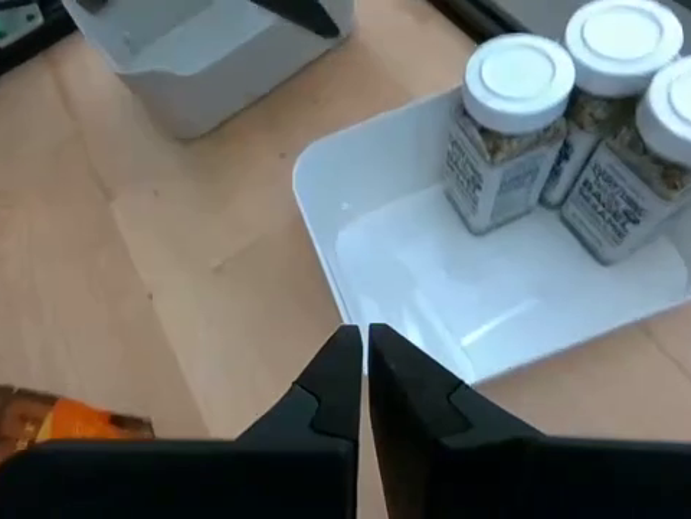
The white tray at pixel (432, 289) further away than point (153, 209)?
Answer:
No.
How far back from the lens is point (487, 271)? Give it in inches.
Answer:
11.1 in.
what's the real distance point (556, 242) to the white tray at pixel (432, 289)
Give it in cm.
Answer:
7.8 cm.
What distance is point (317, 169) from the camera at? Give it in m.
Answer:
0.260 m.
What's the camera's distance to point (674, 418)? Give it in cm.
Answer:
24.2 cm.
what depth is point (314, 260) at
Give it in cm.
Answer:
30.5 cm.
